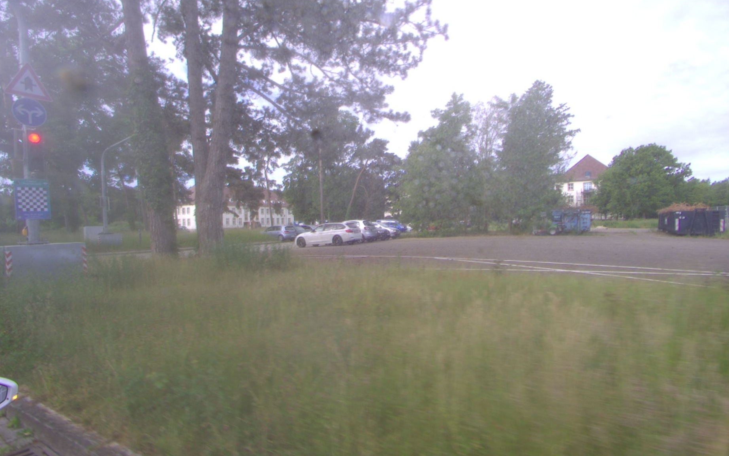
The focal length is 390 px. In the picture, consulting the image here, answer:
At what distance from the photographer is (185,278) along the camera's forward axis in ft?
25.8

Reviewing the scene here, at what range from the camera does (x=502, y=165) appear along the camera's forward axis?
2667cm

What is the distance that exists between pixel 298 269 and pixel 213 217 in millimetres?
4549

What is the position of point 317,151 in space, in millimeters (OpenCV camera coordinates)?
(-1998, -3116, 16406)

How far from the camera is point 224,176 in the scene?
1177 centimetres

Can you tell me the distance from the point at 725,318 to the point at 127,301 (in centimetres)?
758

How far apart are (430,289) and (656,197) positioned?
76.7 meters

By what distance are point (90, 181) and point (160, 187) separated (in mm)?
33392

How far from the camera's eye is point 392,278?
740 cm

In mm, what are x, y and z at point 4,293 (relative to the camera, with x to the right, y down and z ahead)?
(-5343, 939, 5691)

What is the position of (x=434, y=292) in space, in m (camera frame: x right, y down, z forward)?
(1.04, 0.92, 5.72)

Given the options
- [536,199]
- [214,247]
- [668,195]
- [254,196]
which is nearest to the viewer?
[214,247]

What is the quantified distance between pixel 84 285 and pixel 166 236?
5508mm

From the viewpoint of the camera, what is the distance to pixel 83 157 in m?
33.8

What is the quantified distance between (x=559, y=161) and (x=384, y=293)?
25.7m

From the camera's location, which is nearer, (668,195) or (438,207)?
(438,207)

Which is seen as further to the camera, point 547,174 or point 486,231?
point 486,231

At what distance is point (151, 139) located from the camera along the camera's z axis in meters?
11.2

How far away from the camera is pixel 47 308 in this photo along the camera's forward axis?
4.91 m

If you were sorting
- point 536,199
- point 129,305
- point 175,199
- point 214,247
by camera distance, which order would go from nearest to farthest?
point 129,305, point 214,247, point 175,199, point 536,199

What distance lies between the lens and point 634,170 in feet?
209

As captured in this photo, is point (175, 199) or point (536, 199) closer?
point (175, 199)

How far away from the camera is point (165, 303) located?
5.80 m
